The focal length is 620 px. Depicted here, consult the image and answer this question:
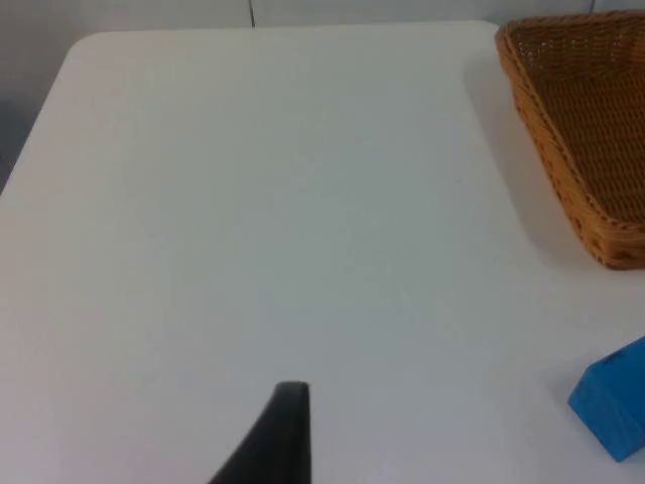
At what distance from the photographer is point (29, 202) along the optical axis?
1.841 ft

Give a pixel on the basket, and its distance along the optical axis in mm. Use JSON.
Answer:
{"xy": [579, 121], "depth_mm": 595}

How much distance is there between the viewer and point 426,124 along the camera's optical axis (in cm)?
61.6

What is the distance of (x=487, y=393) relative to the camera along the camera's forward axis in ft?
1.402

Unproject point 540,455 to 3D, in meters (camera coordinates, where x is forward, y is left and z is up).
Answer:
(0.399, -0.136, -0.129)

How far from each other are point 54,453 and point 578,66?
586 millimetres

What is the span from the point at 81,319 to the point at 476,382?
298 mm

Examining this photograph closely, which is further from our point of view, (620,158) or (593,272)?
(620,158)

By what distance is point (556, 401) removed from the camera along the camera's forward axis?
1.384 ft

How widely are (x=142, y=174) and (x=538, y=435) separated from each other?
0.404 metres

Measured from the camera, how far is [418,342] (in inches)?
17.92

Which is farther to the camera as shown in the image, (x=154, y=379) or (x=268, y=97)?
(x=268, y=97)

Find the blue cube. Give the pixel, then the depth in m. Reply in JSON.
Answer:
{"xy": [615, 411], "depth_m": 0.376}

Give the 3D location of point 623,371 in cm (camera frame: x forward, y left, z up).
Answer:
(38.1, -18.1, -7.2)

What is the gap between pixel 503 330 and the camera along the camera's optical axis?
1.507 feet

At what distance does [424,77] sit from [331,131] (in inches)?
5.26

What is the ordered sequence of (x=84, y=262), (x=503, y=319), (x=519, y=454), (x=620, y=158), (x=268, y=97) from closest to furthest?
(x=519, y=454)
(x=503, y=319)
(x=84, y=262)
(x=620, y=158)
(x=268, y=97)

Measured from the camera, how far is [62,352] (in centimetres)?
45.7

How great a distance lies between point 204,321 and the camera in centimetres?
47.2
